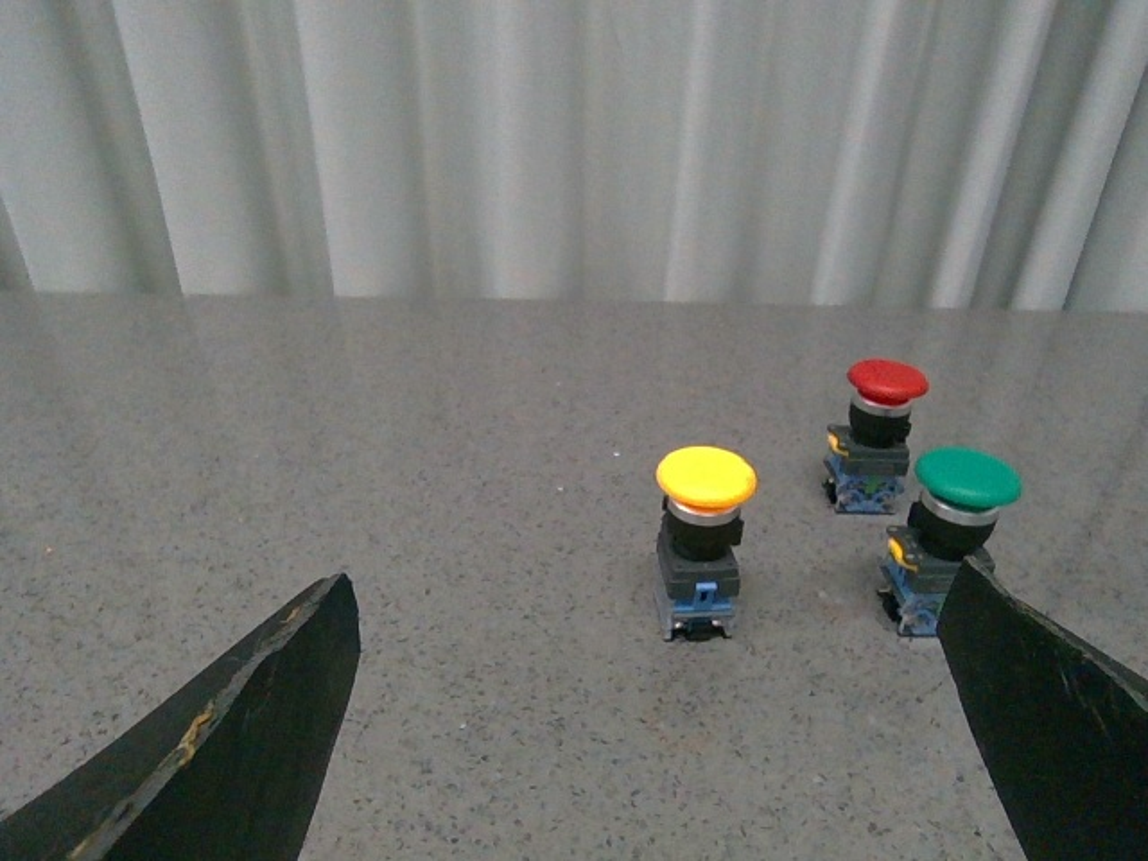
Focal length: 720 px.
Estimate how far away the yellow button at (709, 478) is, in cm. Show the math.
Actual span ≈ 3.7 cm
Endpoints: (657, 478), (756, 478)
Span in the image = 756 − 657 = 99 px
Distance from the camera = focal length × actual span / span in the image = 720 × 3.7 / 99 = 26.9 cm
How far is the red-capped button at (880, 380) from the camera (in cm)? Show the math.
Actual span ≈ 3.7 cm
Endpoints: (849, 373), (926, 392)
Span in the image = √((926 − 849)² + (392 − 373)²) = 79 px
Distance from the camera = focal length × actual span / span in the image = 720 × 3.7 / 79 = 33.7 cm
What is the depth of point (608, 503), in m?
0.389
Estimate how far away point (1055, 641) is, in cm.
8.3
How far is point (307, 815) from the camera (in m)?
0.087
